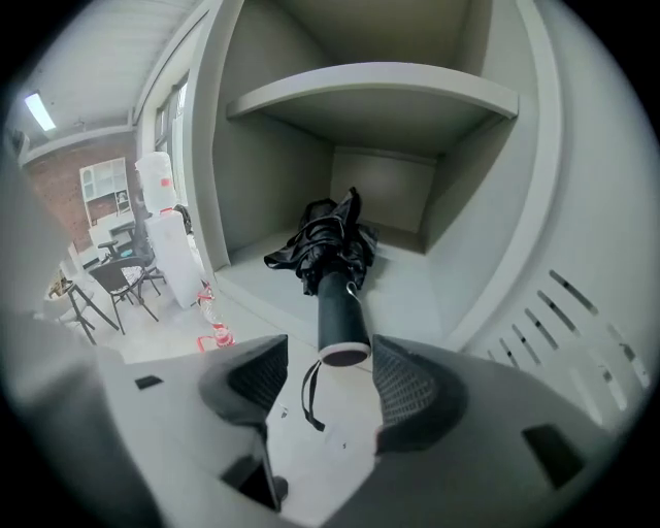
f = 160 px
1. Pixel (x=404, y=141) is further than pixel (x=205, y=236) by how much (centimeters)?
9.5 cm
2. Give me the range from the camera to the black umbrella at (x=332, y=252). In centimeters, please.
13.4 cm
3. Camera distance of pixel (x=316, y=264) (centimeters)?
13.0 cm
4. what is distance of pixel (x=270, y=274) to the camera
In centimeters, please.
17.8 cm
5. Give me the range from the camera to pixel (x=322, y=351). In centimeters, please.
9.2 cm
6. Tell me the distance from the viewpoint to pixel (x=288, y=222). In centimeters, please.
32.4 cm
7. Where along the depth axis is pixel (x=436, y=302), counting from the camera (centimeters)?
15.8 cm
